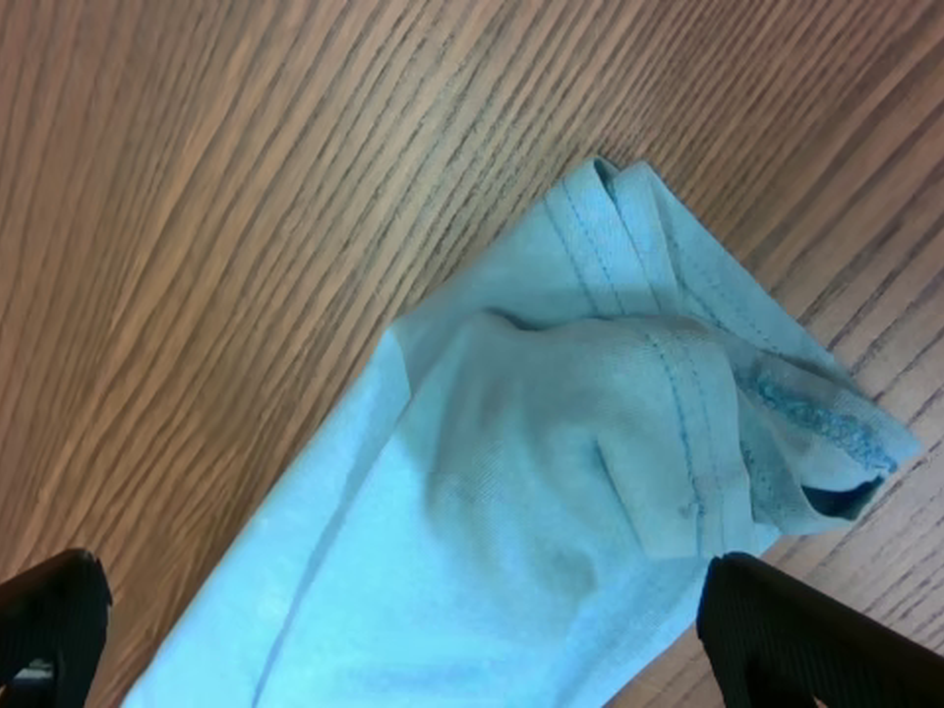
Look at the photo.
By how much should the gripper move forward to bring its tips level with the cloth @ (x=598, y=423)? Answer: around 65 mm
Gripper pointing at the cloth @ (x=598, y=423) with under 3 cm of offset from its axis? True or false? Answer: false
